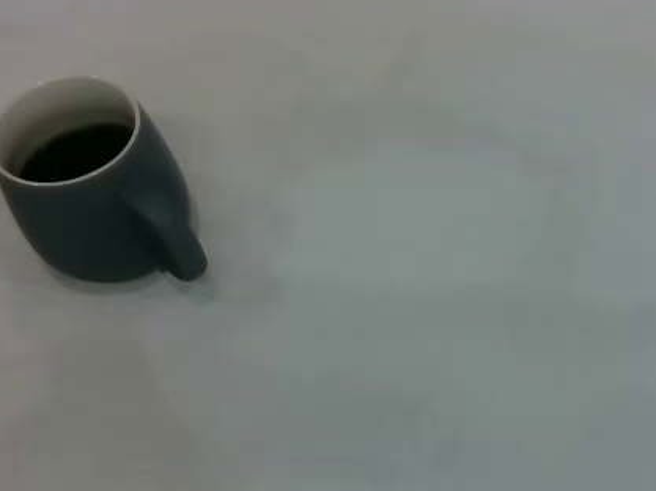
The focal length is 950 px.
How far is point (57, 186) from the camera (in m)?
0.513
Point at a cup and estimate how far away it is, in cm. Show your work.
Pixel: (82, 208)
Edges: (20, 231), (172, 155)
Size in the image = √((172 − 20)² + (231 − 155)²) = 170 px
Physical size ≈ 9.7 cm
Depth = focal length × physical size / size in the image = 950 × 9.7 / 170 = 54.2 cm
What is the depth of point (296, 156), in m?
0.635
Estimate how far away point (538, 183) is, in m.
0.629
